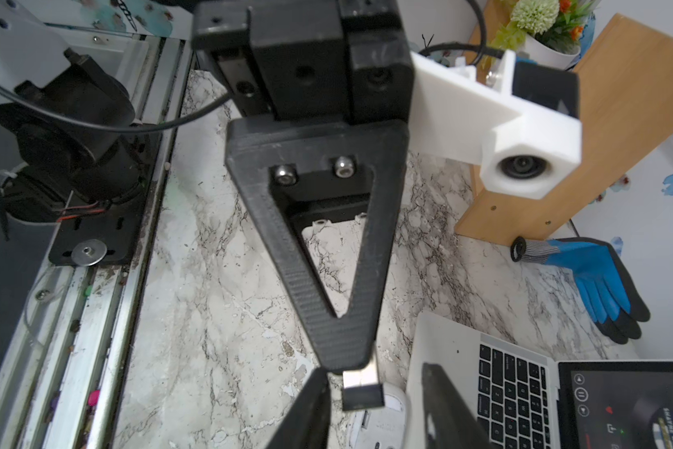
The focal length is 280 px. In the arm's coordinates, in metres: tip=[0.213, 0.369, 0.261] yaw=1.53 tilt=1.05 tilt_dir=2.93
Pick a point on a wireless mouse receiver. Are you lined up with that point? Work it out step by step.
Wireless mouse receiver: at (360, 389)
Spot straight below the gripper: (372, 384)
Offset right in the picture ≈ -0.007 m
Offset up in the picture ≈ -0.002 m
Picture right, in the arm's axes = (cos(yaw), sin(yaw)) = (cos(1.53), sin(1.53)) = (0.041, 0.999)
Picture up, in the arm's axes = (-sin(yaw), cos(yaw)) = (-0.999, 0.041)
Move = offset right × picture right + offset up × picture up = -0.007 × (0.041, 0.999) + (-0.002) × (-0.999, 0.041) = (0.002, -0.007) m
Target = tip + move = (0.213, 0.369) + (0.002, -0.007) = (0.215, 0.362) m
Distance to move = √(0.002² + (-0.007)²) = 0.007 m
Lined up (within 0.02 m)? 0.007 < 0.02, so yes
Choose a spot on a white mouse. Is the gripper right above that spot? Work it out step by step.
White mouse: at (379, 443)
Spot straight below the gripper: (372, 384)
Offset right in the picture ≈ 0.072 m
Offset up in the picture ≈ -0.031 m
Picture right, in the arm's axes = (cos(yaw), sin(yaw)) = (cos(1.53), sin(1.53)) = (0.041, 0.999)
Picture up, in the arm's axes = (-sin(yaw), cos(yaw)) = (-0.999, 0.041)
Move = offset right × picture right + offset up × picture up = 0.072 × (0.041, 0.999) + (-0.031) × (-0.999, 0.041) = (0.034, 0.071) m
Target = tip + move = (0.213, 0.369) + (0.034, 0.071) = (0.247, 0.440) m
Distance to move = √(0.034² + 0.071²) = 0.079 m
Lined up (within 0.02 m)? 0.079 ≥ 0.02, so no
